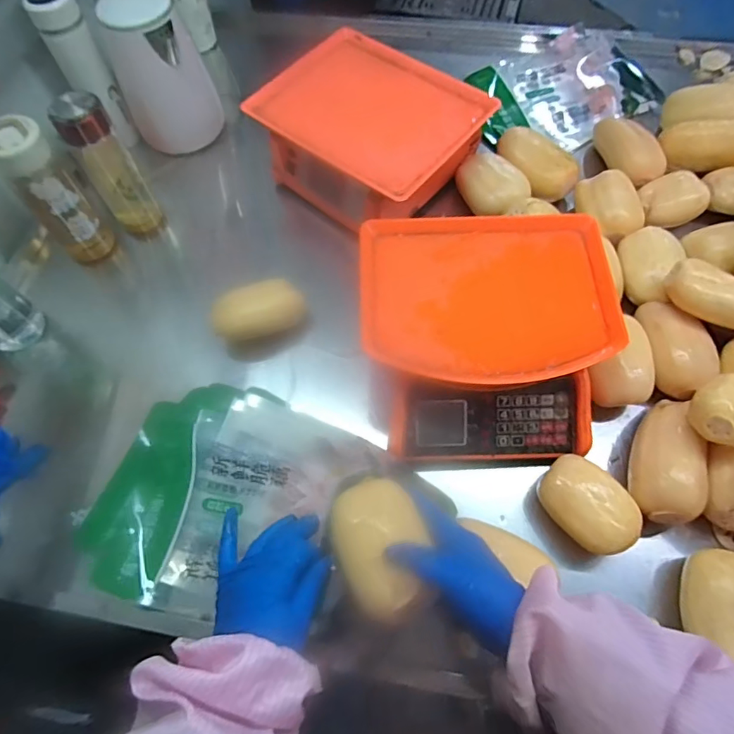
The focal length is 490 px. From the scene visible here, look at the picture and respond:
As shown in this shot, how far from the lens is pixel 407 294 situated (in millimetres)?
571

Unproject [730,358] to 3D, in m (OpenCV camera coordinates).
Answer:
(0.427, -0.010, 0.581)

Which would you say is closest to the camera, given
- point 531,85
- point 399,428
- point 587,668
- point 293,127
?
point 587,668

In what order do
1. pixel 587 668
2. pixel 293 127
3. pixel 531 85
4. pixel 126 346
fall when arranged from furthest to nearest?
pixel 126 346, pixel 531 85, pixel 293 127, pixel 587 668

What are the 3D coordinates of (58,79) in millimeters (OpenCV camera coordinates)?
(-484, -451, 774)

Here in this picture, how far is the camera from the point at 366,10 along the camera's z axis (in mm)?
1365

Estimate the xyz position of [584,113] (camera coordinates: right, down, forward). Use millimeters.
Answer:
(362, -423, 823)

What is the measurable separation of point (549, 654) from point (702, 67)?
3.246 ft

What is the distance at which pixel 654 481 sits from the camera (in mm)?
531

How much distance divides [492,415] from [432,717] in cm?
34.9

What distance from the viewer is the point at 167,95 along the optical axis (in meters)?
0.735

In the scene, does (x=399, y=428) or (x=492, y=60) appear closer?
(x=399, y=428)

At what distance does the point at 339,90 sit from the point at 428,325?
416 millimetres

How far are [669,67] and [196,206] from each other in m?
0.873

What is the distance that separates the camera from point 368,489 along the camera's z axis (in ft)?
1.473

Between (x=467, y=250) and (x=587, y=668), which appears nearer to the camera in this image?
(x=587, y=668)

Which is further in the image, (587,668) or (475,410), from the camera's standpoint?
(475,410)

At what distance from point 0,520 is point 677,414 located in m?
0.797

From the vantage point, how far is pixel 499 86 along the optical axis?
86.2 centimetres

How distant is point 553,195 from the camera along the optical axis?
2.358ft

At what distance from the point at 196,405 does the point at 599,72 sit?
85.1cm

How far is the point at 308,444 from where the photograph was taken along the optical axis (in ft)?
1.949

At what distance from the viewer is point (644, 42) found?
2.821 ft
